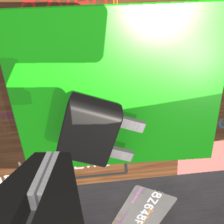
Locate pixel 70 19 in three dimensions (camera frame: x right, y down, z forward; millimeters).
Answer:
(-22, -48, 111)

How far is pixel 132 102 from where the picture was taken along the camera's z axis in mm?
131

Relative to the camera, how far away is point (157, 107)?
13.3cm

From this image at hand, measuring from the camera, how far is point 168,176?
22.3 centimetres

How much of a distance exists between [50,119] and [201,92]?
0.097 metres

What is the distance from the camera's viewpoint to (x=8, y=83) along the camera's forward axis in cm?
12.3

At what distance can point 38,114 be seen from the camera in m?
0.132

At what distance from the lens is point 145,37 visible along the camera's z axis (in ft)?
0.378

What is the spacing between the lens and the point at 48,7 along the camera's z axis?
0.108 meters

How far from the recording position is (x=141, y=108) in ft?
0.435

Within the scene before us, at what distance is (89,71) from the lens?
12.2 cm

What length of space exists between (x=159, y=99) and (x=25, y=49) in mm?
83

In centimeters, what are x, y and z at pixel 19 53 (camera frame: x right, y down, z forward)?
(-5.1, -3.2, 11.7)

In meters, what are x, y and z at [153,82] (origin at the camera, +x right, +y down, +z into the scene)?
(0.025, -0.018, 0.126)
